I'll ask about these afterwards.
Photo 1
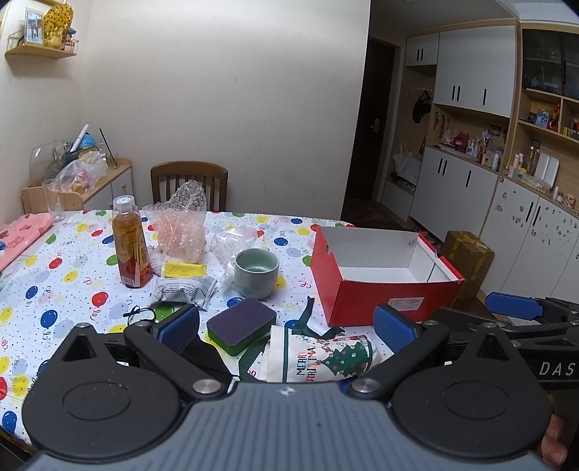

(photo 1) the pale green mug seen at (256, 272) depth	49.0 cm
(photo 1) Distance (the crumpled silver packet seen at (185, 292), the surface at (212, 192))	106.4 cm
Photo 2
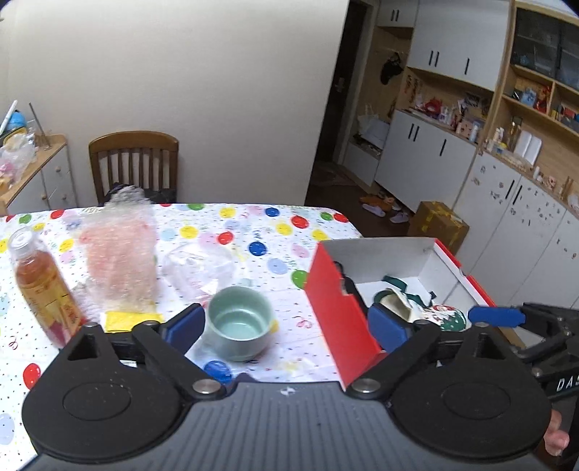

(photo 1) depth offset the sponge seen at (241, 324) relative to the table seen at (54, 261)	-9.1 cm
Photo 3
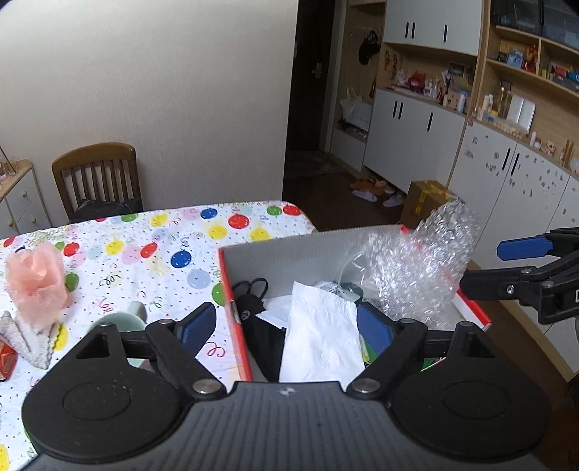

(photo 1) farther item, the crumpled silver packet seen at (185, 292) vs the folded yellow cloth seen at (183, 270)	The folded yellow cloth
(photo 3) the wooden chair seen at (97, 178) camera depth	101.1 cm
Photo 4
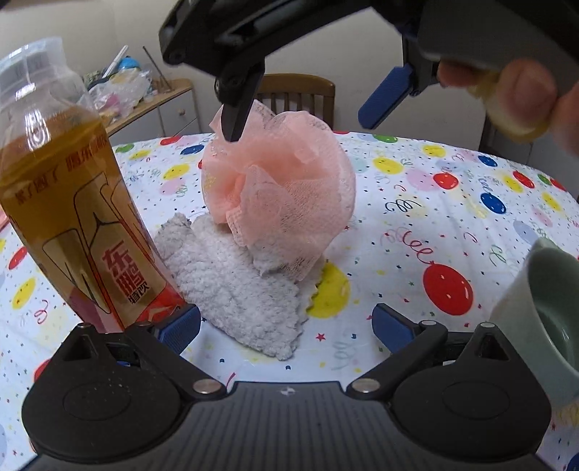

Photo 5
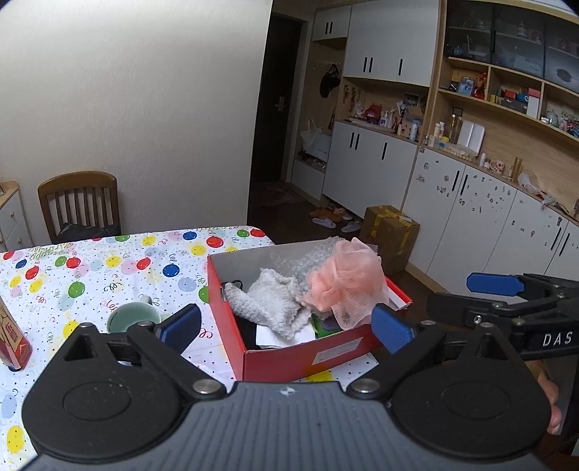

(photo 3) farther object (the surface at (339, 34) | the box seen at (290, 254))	The surface at (339, 34)
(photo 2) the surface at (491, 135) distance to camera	146.3 cm
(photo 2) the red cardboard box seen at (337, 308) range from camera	36.9 cm
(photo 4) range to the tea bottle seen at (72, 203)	8.5 cm
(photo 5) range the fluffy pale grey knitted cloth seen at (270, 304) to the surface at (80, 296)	40.0 cm
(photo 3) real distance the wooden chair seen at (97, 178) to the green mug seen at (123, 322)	108.4 cm
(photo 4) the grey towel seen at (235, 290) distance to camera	18.0 cm
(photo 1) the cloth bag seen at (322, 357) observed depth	36.8 cm
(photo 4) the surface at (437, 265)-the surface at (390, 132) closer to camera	The surface at (437, 265)
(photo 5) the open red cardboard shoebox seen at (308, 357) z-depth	33.8 cm
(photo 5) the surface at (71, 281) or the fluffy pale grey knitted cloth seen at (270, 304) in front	The fluffy pale grey knitted cloth seen at (270, 304)
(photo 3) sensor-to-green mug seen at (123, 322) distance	26.6 cm
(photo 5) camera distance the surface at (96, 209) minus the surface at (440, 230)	-65.4 cm
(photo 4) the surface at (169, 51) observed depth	6.8 cm
